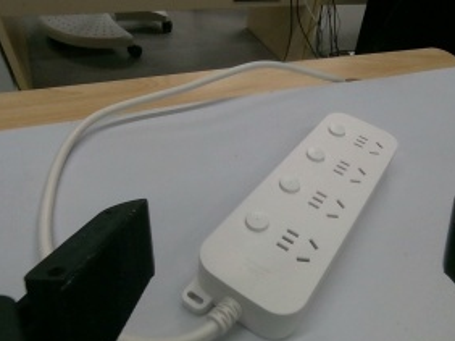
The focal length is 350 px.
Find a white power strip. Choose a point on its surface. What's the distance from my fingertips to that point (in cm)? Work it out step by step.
Where the fingertips would meet: pixel (291, 217), depth ≈ 11.4 cm
White power strip: pixel (299, 218), depth ≈ 22.4 cm
Ahead = object depth − fingertip depth = 22.4 − 11.4 = 11.0 cm
Right of the fingertips ≈ 1.4 cm
Down from the fingertips ≈ 0.8 cm
Straight-line distance = √(ahead² + right² + down²) = √(11.0² + 1.4² + 0.8²) = 11.1 cm
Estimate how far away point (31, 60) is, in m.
1.532
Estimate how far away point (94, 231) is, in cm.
7.9
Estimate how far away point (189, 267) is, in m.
0.225
